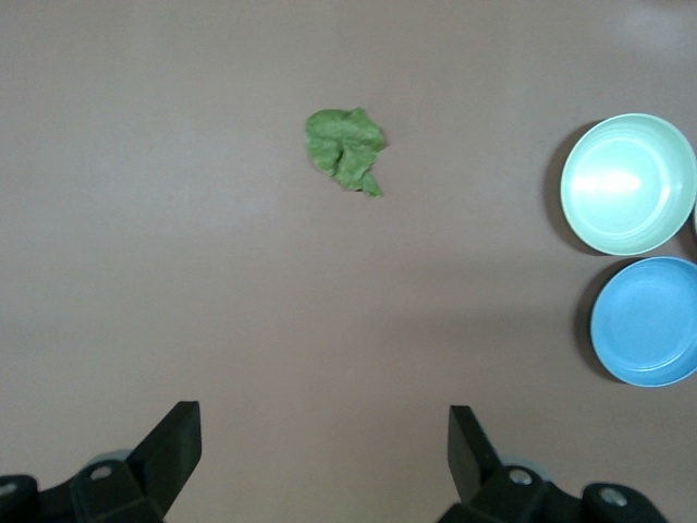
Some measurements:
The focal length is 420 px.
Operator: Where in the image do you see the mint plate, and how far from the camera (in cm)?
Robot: column 628, row 183, 61 cm
